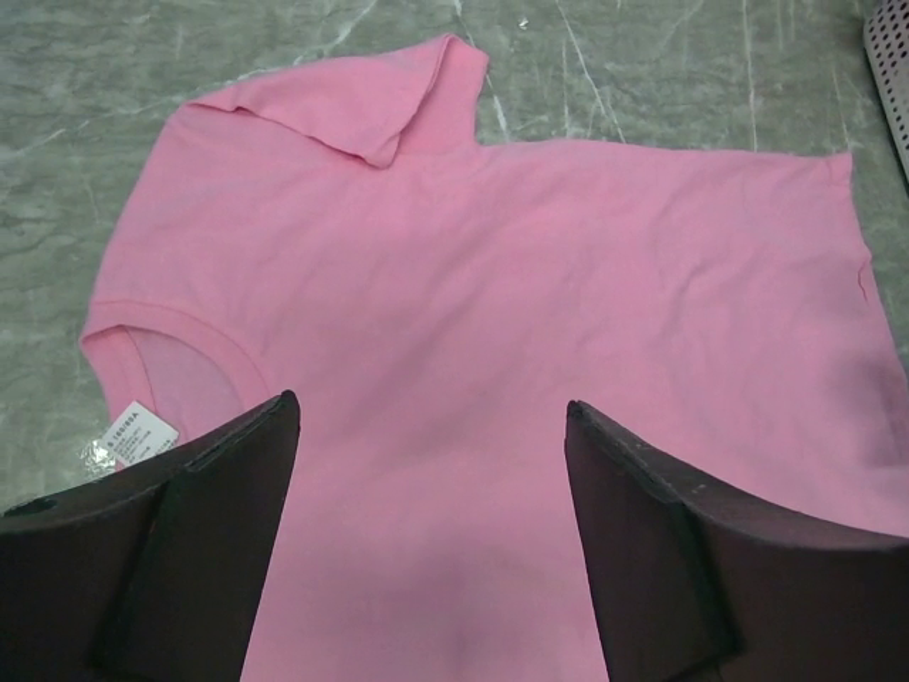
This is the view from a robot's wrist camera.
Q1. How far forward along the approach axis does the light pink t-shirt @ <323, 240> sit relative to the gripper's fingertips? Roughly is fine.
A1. Approx. 21 cm

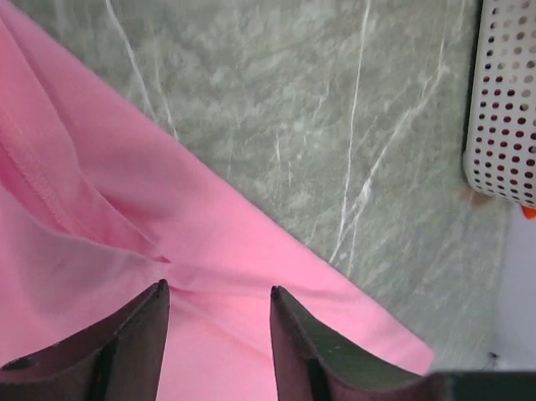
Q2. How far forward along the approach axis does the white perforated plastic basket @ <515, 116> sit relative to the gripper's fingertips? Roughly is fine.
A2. Approx. 24 cm

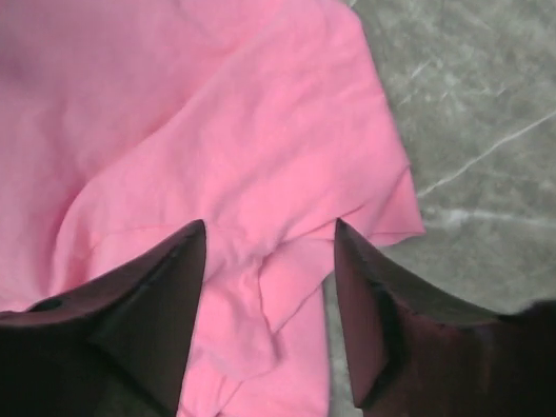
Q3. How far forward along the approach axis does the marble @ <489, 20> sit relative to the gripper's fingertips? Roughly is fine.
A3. Approx. 18 cm

